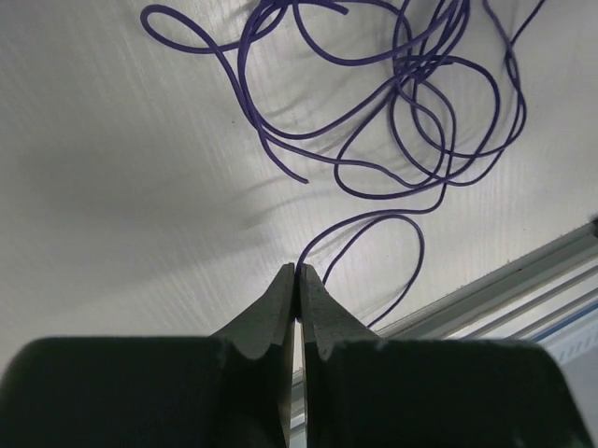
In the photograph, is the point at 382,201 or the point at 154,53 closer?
the point at 154,53

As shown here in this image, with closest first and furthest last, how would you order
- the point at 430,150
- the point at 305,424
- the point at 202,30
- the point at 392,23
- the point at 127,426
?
1. the point at 127,426
2. the point at 305,424
3. the point at 202,30
4. the point at 392,23
5. the point at 430,150

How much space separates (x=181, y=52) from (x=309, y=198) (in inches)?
3.00

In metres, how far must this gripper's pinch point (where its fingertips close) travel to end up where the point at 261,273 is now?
0.028

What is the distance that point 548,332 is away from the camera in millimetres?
299

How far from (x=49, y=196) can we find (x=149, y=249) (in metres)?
0.040

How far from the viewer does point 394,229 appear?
18.9 cm

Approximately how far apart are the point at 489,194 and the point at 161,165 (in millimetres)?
173

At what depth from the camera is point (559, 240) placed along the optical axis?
0.246m

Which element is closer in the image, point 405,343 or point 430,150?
point 405,343

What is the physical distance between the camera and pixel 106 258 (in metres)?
0.145

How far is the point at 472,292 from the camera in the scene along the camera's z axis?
0.789 feet

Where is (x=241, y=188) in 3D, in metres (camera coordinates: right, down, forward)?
(-0.020, -0.020, 0.150)

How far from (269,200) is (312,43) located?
0.063 metres

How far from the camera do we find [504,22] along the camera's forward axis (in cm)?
15.3

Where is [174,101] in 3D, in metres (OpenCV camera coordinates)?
(-0.040, -0.047, 0.126)

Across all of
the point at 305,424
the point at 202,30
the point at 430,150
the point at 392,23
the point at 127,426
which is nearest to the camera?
the point at 127,426

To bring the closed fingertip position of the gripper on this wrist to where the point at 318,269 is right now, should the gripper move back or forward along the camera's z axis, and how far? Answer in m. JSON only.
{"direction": "forward", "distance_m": 0.035}

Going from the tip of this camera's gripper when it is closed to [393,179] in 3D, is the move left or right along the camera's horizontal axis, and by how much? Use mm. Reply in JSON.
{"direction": "right", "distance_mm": 52}

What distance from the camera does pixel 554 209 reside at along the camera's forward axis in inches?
8.93

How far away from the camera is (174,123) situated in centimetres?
13.0

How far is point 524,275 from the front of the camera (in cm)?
25.0

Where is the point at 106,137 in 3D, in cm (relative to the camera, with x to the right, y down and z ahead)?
(-6.3, -3.4, 12.5)

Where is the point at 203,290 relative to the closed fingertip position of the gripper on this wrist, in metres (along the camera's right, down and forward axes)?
(-0.038, 0.008, 0.019)

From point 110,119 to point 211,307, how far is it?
9.3 centimetres

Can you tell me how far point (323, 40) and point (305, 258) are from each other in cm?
9.5

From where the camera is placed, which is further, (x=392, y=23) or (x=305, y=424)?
(x=392, y=23)
